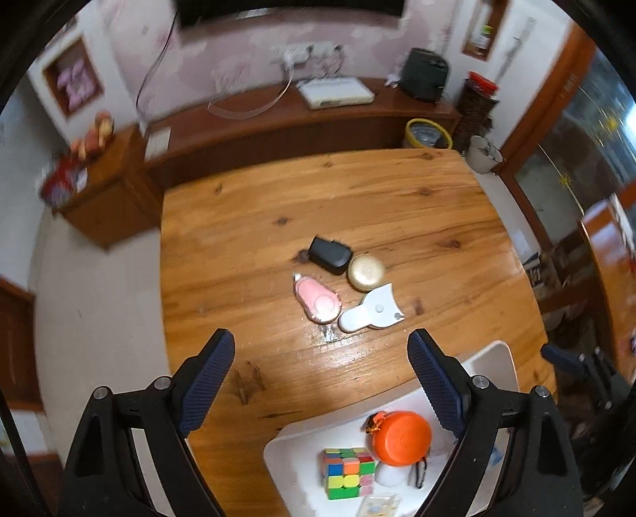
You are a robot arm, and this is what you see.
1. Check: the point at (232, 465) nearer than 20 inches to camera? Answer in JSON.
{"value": true}
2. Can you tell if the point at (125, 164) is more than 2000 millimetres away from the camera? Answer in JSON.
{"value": false}
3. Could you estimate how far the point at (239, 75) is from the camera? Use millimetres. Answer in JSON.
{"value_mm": 912}
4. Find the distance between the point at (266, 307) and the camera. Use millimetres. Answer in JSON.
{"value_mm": 320}
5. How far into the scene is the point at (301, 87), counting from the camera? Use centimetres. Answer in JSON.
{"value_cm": 94.9}
